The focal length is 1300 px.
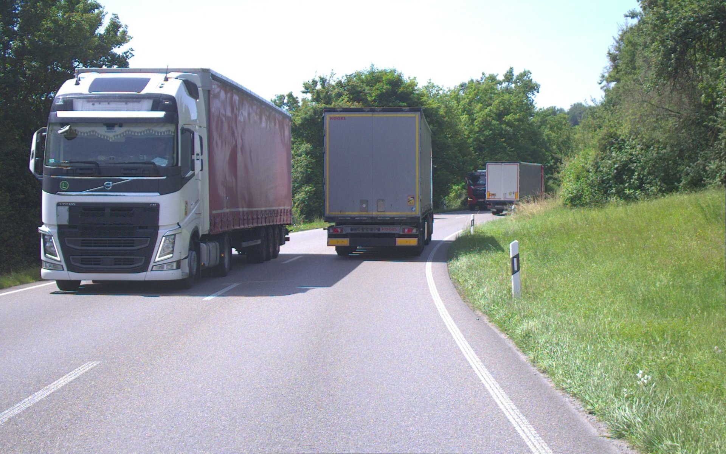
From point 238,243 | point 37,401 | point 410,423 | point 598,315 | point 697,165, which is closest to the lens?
point 410,423

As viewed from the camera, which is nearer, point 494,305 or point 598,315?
point 598,315

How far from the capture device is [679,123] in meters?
53.8

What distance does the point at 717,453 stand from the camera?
279 inches

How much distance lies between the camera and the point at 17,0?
32696 millimetres

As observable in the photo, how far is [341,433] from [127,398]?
2216 mm

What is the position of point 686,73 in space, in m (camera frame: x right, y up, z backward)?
(9.89, 4.49, -39.38)

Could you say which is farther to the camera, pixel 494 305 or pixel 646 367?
pixel 494 305

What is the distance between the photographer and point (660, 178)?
5401cm

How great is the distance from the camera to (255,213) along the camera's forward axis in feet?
93.9

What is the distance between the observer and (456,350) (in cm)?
1376

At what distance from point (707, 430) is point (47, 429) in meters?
4.33

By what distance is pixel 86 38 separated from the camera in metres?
31.6

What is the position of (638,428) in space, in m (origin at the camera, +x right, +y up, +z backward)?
(1.79, -1.31, -8.33)

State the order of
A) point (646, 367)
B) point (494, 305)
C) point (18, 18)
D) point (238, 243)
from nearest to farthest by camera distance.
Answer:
point (646, 367), point (494, 305), point (238, 243), point (18, 18)

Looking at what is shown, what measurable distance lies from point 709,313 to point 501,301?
3.28 m

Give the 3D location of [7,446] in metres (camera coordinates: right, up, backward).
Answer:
(-2.24, -1.41, -8.23)

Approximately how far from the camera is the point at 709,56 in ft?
146

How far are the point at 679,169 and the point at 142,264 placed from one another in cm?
3465

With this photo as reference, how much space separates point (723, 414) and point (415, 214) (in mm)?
24293

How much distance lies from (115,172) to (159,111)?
134 cm

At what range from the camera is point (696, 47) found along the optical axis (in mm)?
39176

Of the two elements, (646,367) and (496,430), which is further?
(646,367)
